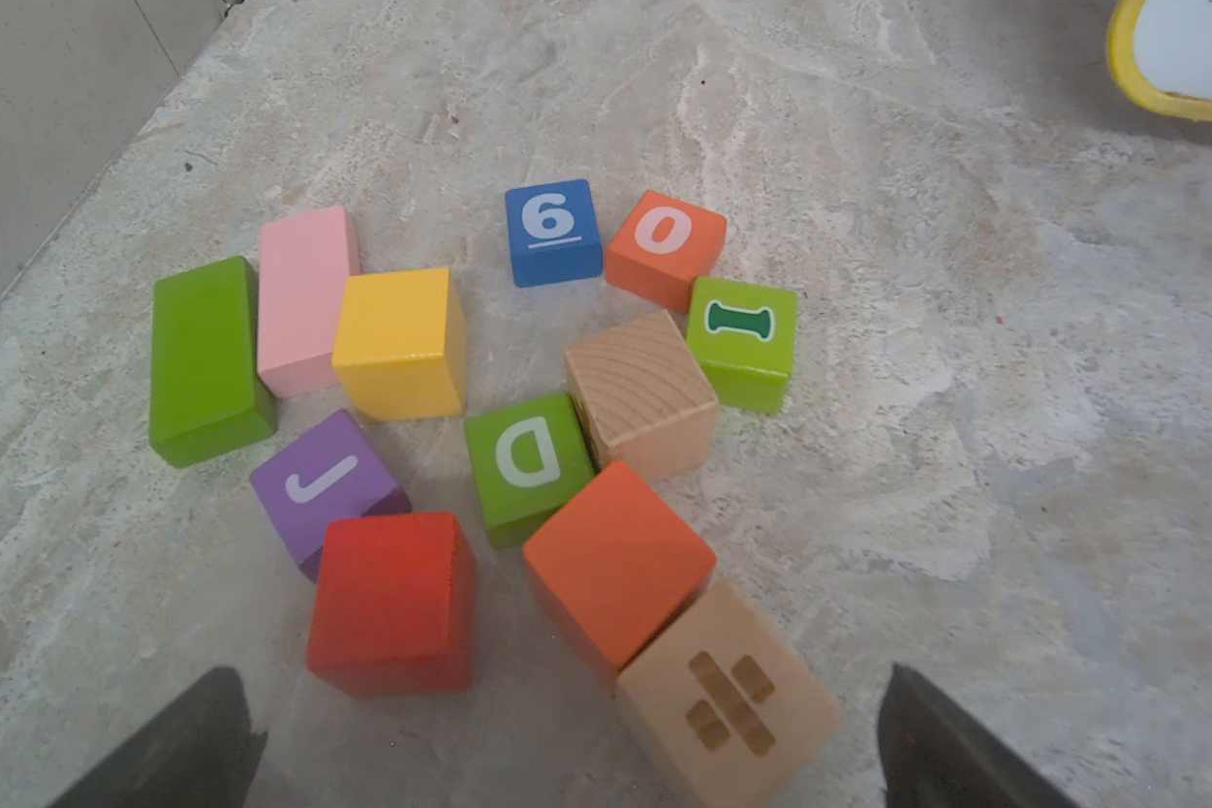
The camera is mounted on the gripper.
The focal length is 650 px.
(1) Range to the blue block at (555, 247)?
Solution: About 8.1 inches.
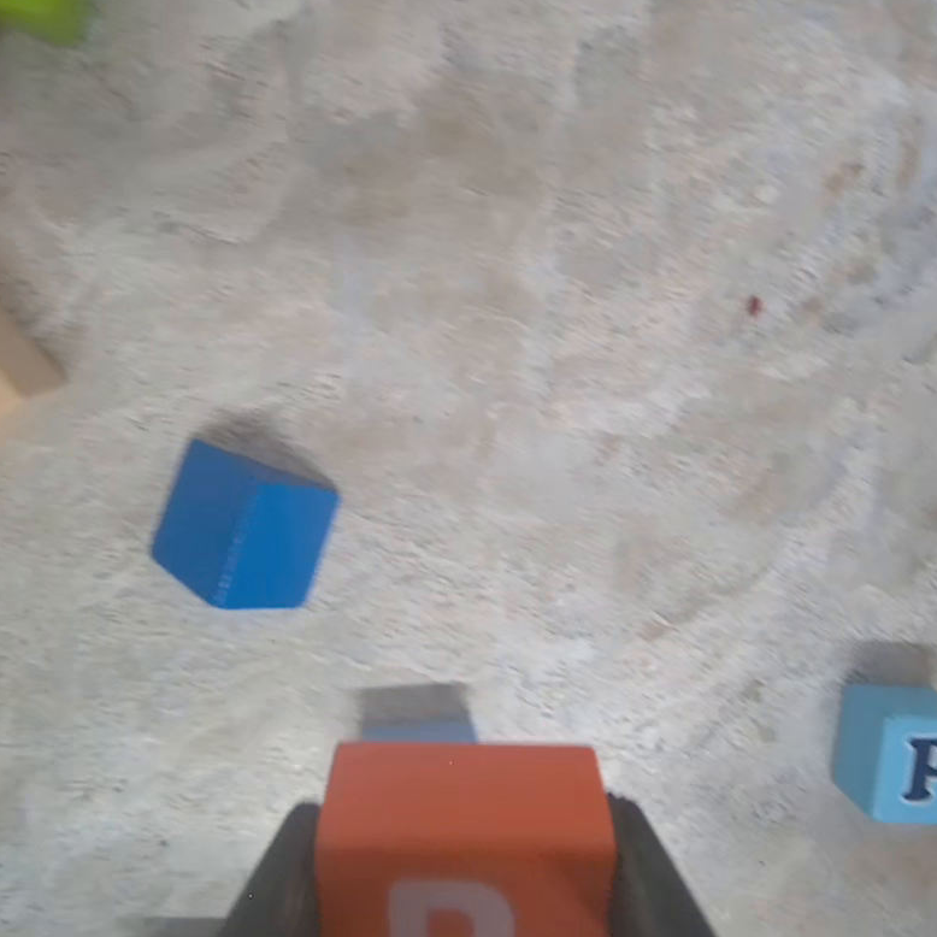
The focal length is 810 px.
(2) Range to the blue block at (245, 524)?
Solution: About 7.1 inches.
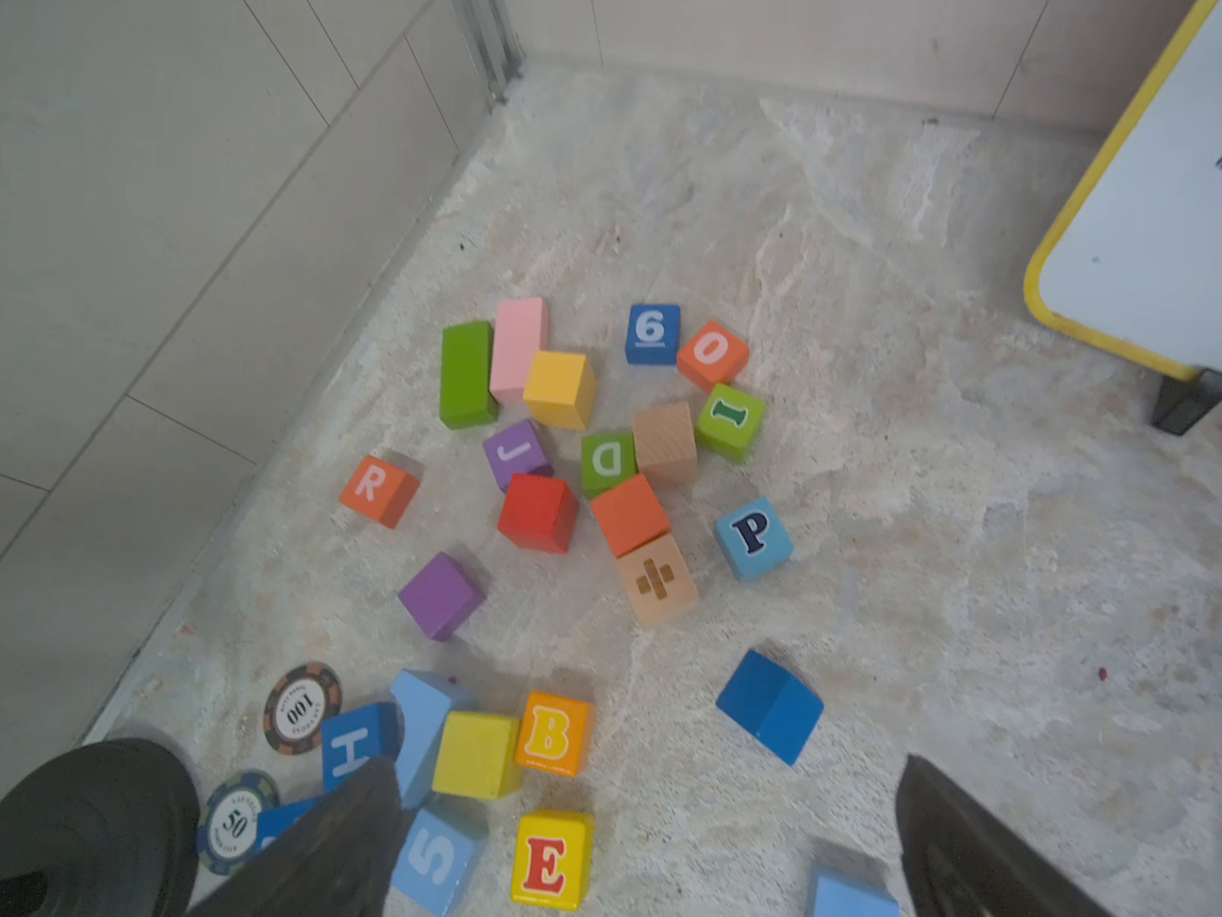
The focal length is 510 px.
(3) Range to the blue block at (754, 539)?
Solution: About 9.4 inches.
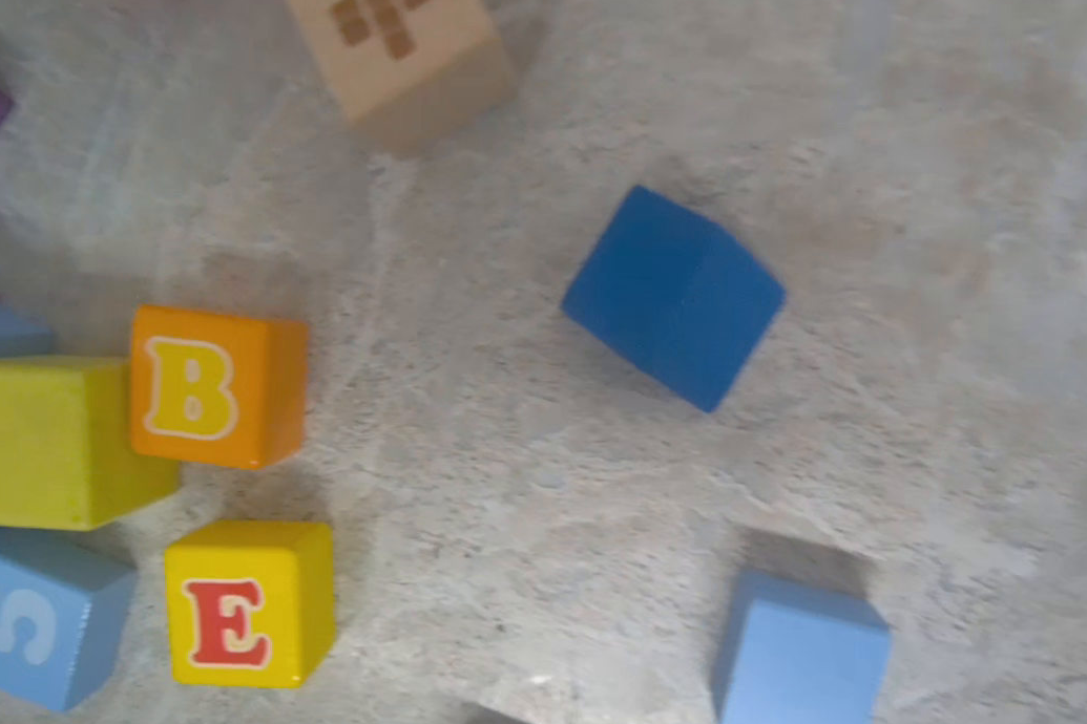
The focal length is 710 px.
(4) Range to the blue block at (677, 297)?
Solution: About 5.1 inches.
